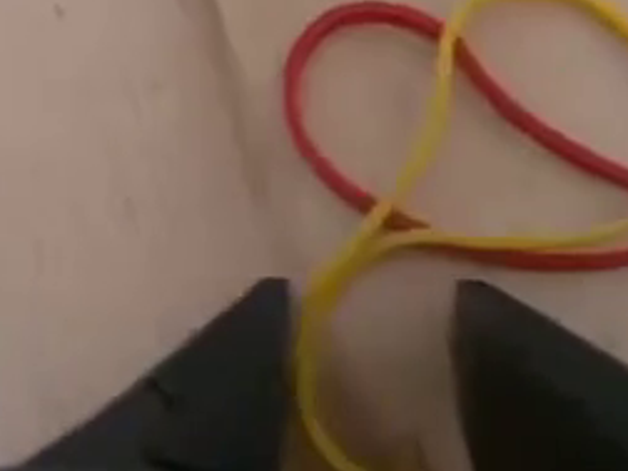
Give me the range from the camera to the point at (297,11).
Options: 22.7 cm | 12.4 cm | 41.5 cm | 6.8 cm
12.4 cm
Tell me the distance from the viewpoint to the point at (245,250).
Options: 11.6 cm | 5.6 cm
11.6 cm
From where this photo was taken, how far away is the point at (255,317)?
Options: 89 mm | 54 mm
89 mm
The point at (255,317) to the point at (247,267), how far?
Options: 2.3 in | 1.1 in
1.1 in
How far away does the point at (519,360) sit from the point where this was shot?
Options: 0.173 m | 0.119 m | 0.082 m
0.082 m
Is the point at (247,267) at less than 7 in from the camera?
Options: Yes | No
Yes
